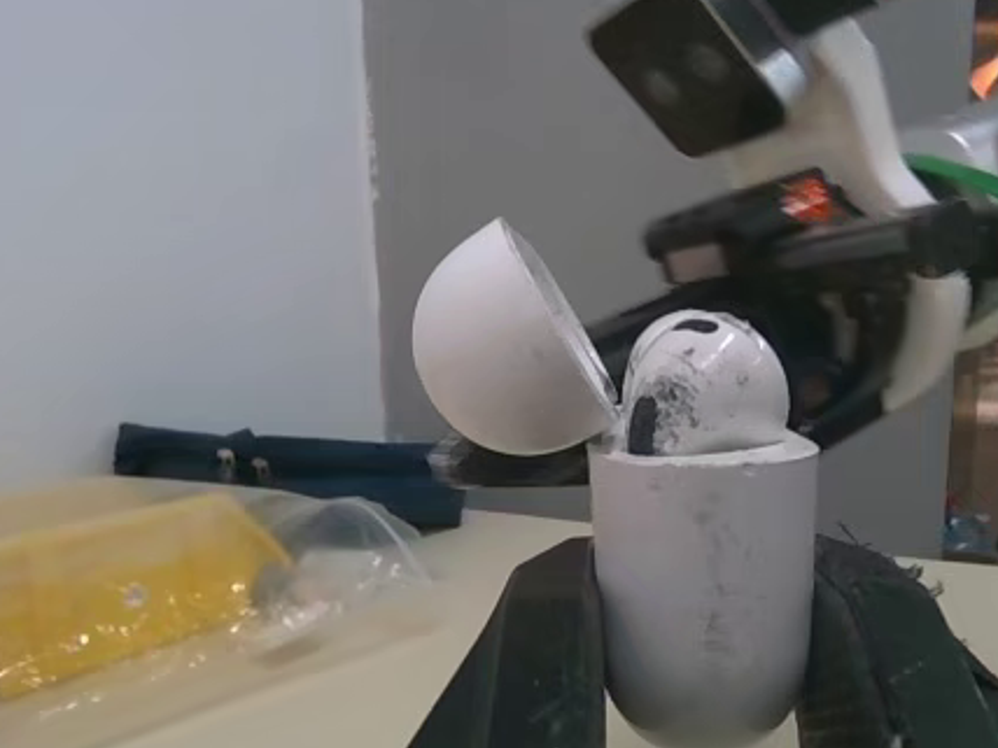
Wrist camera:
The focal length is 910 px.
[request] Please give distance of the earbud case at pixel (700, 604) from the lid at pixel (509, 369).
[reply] 3.1 centimeters
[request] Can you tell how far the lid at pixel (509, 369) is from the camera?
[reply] 9.0 centimeters
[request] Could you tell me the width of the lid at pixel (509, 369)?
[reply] 1.7 centimeters
